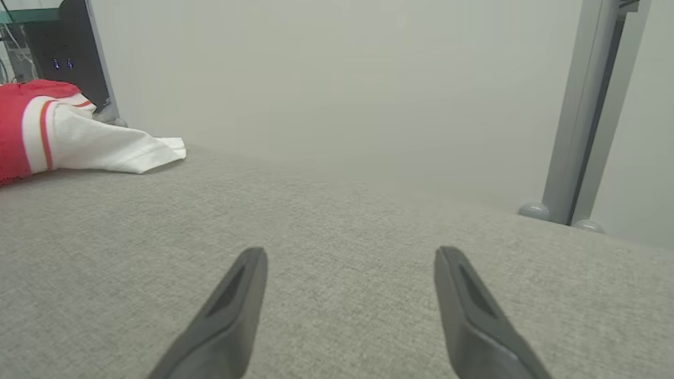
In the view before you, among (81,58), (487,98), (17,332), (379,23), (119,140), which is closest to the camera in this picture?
(17,332)

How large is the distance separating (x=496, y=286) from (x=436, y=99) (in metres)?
0.445

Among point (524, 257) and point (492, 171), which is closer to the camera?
point (524, 257)

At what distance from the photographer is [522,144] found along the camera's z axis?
0.516 metres

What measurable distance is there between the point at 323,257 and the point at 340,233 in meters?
0.026

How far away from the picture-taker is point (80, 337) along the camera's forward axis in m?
0.131

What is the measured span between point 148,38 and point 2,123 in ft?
2.332

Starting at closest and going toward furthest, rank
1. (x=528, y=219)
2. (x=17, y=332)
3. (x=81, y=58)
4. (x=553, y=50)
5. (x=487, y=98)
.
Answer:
1. (x=17, y=332)
2. (x=528, y=219)
3. (x=553, y=50)
4. (x=487, y=98)
5. (x=81, y=58)

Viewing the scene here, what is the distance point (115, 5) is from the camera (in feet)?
3.023

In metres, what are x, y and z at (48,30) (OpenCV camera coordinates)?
(-1.074, -0.591, 1.579)

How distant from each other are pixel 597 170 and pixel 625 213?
0.058 metres

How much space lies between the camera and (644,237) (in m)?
0.453

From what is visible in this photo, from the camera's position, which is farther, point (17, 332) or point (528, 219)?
point (528, 219)

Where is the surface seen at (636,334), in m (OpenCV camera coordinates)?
(0.097, 0.047, 0.128)

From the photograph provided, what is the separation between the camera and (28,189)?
269 millimetres

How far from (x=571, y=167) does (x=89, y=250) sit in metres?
0.501

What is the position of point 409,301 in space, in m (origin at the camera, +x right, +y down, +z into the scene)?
(0.026, 0.040, 0.145)

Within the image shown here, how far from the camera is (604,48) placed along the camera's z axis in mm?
439

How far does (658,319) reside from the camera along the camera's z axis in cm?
13.5

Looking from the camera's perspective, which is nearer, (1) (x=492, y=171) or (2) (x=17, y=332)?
(2) (x=17, y=332)

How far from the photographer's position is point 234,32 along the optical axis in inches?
29.25

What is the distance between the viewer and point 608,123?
44.4 cm

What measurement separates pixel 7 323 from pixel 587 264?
0.728 ft
